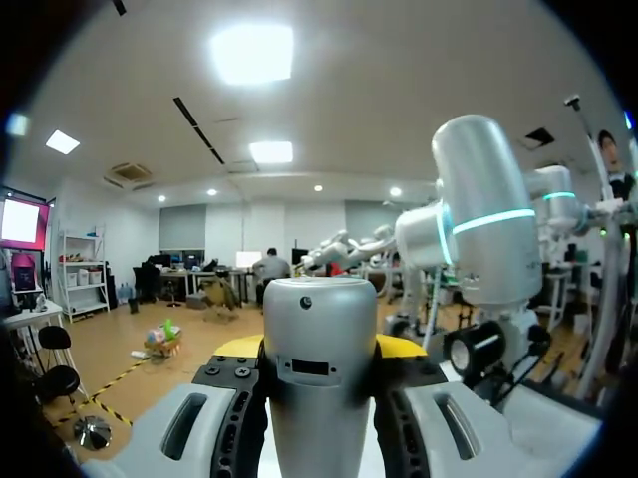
please estimate depth for the inspection probe at [319, 318]
Report lengths in metres. Tell me briefly.
0.07 metres from the camera.

Quick one: depth of the spot at pixel [385, 302]? Report lengths in metres. Tell me briefly.
4.32 metres or so.

What's the distance from my viewpoint to the spot at pixel [287, 172]? Report lengths in metres. Tell me briefly.
3.63 metres from the camera.

Estimate how far from the lens the spot at pixel [283, 149] is. Report lengths in metres. Tell me briefly.
The spot at pixel [283, 149] sits about 2.81 metres away.

The spot at pixel [416, 123] is how far from the camera? Report lengths in metres. Tell me briefly.
Looks like 2.11 metres.

distance camera the spot at pixel [338, 98]
Report lengths in metres. Tell me briefly.
Maybe 1.76 metres.

Depth reading at the spot at pixel [261, 123]? Report lengths in metres. Tell me briefly.
I'd estimate 2.14 metres.

depth from camera for the spot at pixel [222, 301]
Report lengths in metres. Tell me briefly.
3.06 metres from the camera.

